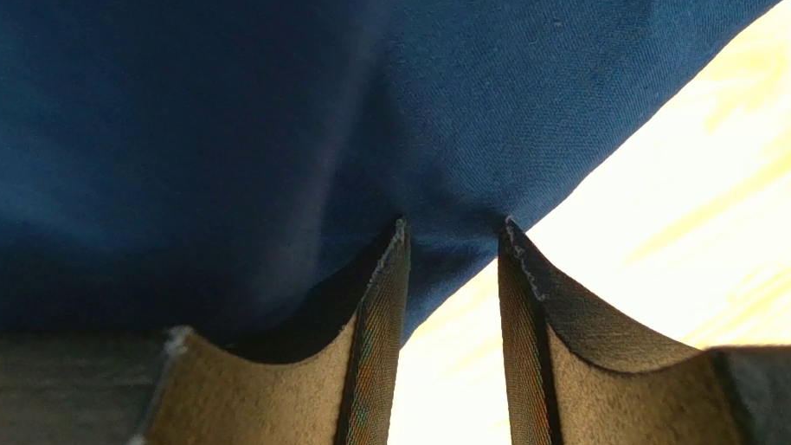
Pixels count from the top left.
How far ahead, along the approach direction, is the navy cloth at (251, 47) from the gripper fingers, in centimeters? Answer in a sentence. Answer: That'd be 1.1 cm.
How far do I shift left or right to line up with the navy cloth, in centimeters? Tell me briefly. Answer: Best guess: 4.1 cm to the left.
